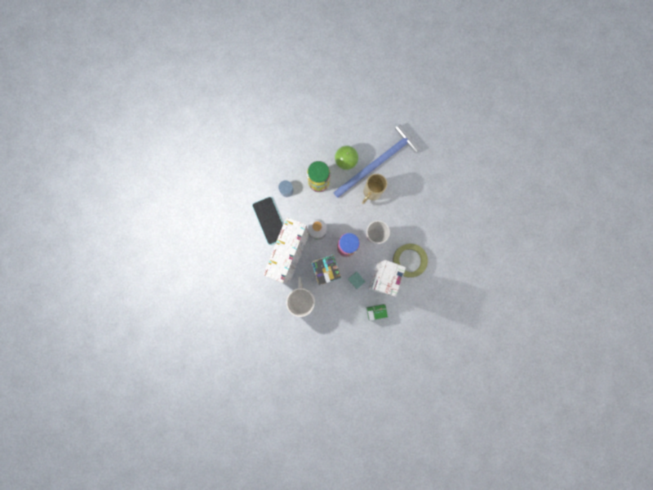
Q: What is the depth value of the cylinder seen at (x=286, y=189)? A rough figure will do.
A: 1.2 metres
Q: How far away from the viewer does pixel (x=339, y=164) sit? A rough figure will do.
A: 1.3 metres
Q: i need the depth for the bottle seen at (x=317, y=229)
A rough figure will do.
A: 1.1 metres
